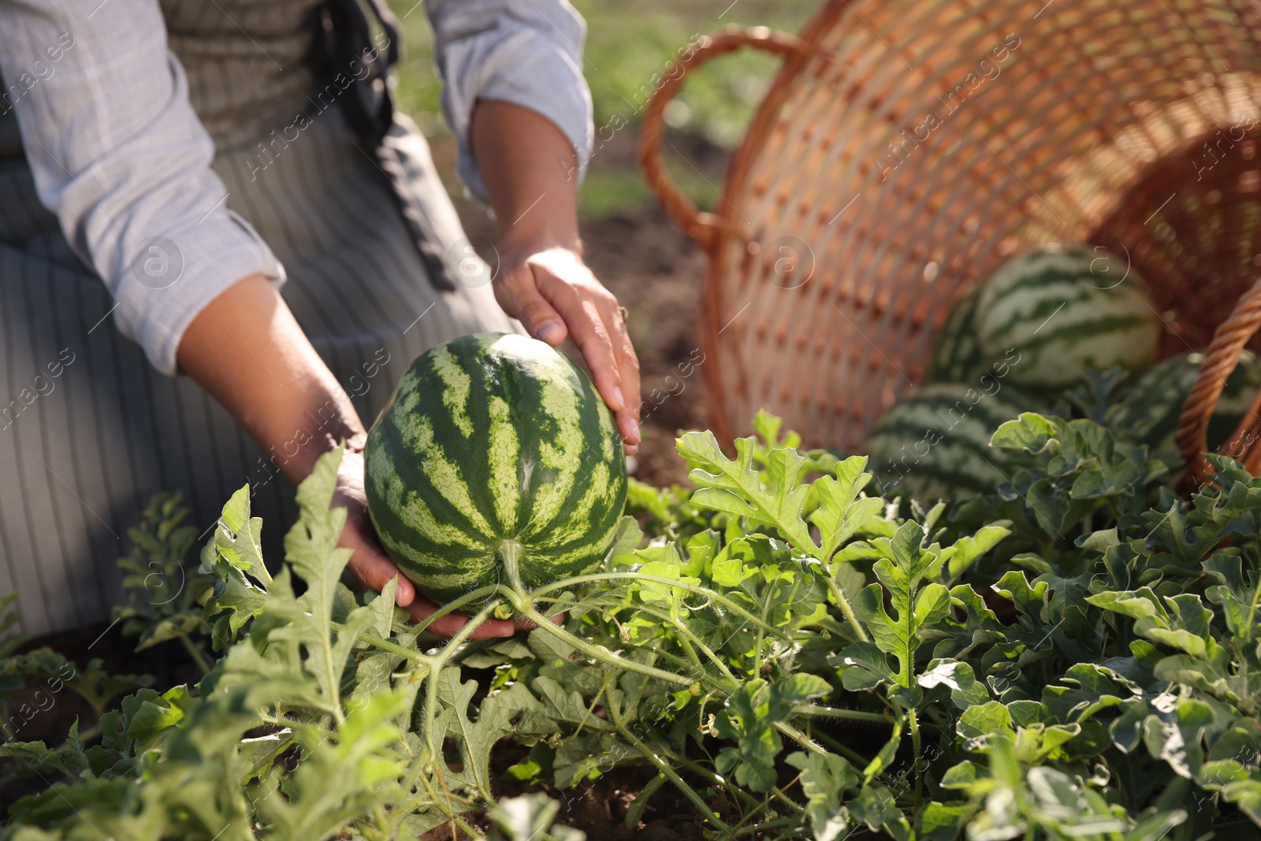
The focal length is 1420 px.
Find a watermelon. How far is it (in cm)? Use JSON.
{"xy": [493, 467], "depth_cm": 90.4}
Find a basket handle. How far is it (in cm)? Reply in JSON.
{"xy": [657, 113], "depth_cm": 139.2}
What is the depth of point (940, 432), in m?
1.263
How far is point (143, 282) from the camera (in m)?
1.081
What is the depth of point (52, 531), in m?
1.209
